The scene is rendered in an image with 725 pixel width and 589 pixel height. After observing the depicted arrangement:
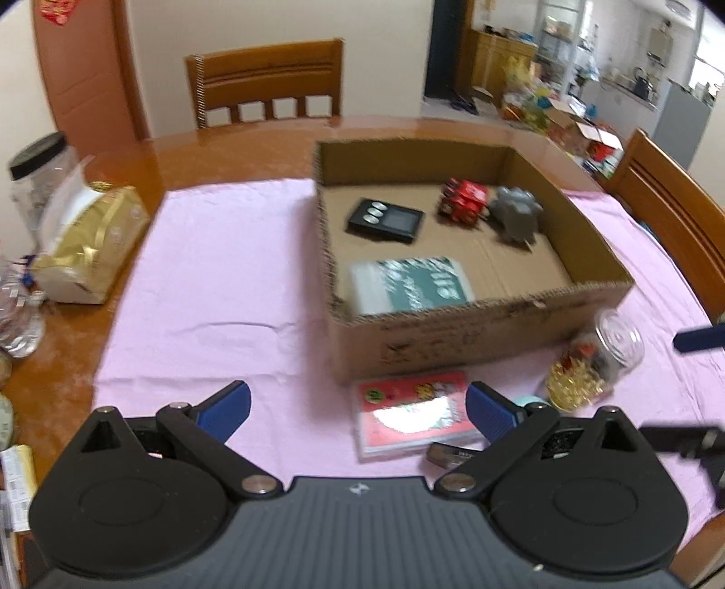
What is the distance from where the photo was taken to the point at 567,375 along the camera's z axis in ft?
0.627

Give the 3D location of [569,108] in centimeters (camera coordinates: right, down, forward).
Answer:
(210.9, -196.9, 246.0)

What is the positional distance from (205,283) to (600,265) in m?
0.362

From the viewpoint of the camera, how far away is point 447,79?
3.244m

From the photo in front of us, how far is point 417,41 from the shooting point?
4.970ft

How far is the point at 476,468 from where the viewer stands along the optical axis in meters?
0.065

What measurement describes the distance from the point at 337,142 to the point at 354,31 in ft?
5.772

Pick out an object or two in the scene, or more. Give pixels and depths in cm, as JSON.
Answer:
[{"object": "red blocky toy", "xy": [464, 199], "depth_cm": 32.6}, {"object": "slatted wooden chair", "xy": [268, 81], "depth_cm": 65.4}, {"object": "gold foil bag", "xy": [91, 236], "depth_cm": 24.8}, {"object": "flat red glossy packet", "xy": [415, 415], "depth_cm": 21.2}, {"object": "open corrugated cardboard box", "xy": [453, 335], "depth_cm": 20.3}, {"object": "pink cloth", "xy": [217, 271], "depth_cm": 29.5}]

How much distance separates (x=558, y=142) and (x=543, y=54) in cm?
151.7

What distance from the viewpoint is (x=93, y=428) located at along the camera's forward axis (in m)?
0.068

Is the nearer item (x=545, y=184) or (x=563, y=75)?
(x=545, y=184)

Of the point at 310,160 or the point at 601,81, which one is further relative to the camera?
the point at 601,81

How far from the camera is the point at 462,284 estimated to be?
8.93 inches

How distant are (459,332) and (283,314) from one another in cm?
14.0

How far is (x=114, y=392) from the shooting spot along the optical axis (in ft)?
0.691

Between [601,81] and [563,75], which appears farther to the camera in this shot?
[601,81]

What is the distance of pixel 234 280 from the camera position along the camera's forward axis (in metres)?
0.289

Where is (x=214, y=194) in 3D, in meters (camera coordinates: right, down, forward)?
(-0.179, -0.138, 0.376)
